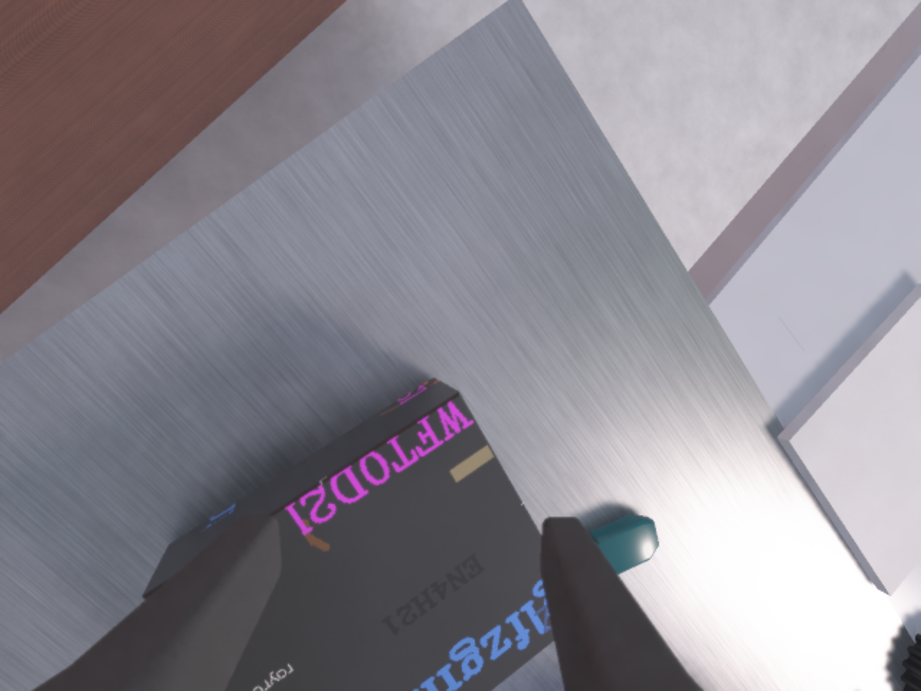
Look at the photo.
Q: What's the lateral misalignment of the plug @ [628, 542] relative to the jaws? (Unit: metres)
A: right by 0.073
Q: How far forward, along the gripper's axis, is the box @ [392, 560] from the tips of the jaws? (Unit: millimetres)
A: 41
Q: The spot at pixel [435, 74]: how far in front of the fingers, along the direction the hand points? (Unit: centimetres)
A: 9.6
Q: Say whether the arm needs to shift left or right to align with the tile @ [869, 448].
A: right
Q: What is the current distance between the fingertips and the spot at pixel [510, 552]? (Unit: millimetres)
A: 67
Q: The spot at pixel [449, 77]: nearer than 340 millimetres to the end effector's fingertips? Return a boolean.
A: true
